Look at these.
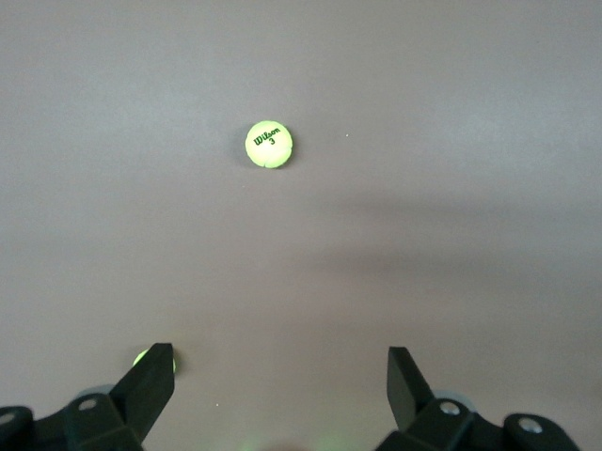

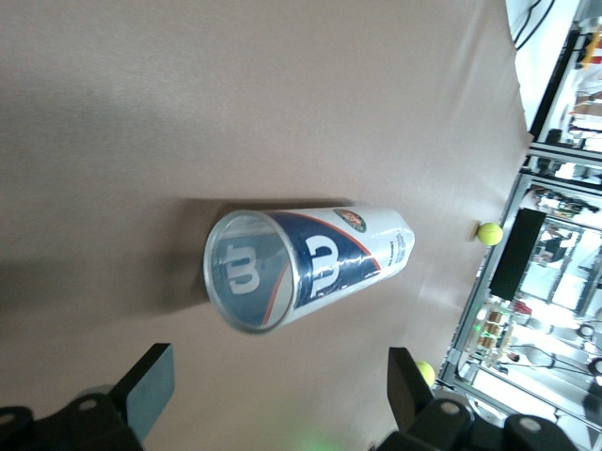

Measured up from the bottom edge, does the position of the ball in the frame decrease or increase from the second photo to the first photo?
increase
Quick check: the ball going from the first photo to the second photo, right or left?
right
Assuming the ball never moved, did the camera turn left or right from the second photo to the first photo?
right
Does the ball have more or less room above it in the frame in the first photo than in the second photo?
less
